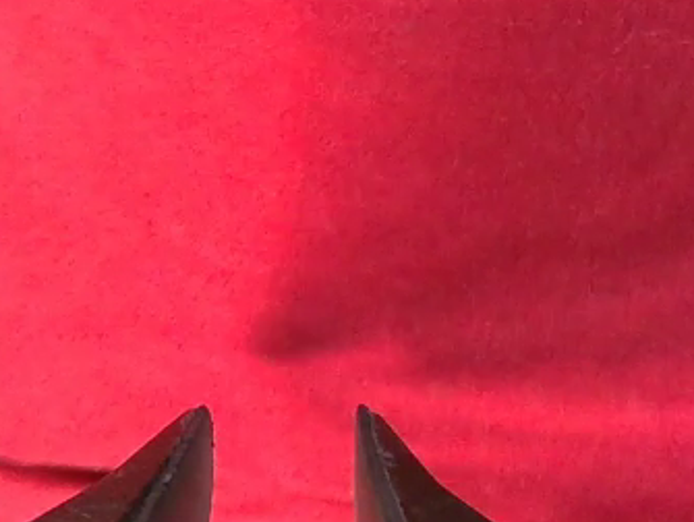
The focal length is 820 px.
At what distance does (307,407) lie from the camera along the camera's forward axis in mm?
177

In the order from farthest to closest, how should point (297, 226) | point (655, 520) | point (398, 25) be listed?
1. point (655, 520)
2. point (297, 226)
3. point (398, 25)

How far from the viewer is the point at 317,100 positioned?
0.133 m

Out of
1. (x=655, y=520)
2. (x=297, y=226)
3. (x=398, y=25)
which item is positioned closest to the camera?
(x=398, y=25)

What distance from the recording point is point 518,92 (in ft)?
0.421

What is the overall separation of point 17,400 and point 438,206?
4.40 inches

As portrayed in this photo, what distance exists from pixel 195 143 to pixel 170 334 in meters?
0.047

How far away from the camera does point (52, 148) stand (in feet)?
0.471

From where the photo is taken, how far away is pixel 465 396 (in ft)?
0.553

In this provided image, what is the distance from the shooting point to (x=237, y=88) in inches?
5.23

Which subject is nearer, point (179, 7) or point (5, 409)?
point (179, 7)

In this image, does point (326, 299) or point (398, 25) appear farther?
point (326, 299)

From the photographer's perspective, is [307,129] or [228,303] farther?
[228,303]

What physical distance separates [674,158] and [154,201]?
0.088 meters

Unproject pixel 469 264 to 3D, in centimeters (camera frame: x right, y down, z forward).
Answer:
(2.2, 0.1, 14.8)

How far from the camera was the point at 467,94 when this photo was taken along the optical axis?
12.9cm

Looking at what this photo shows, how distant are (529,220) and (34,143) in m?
0.088

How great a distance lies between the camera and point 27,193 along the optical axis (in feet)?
0.493

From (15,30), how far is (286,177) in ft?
0.163

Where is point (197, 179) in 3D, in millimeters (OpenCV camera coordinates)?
(-26, -14, 144)

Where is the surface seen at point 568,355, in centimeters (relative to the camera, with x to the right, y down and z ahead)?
(4.2, 1.8, 15.8)

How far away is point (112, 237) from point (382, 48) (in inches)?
2.49

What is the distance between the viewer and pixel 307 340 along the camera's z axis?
165 millimetres
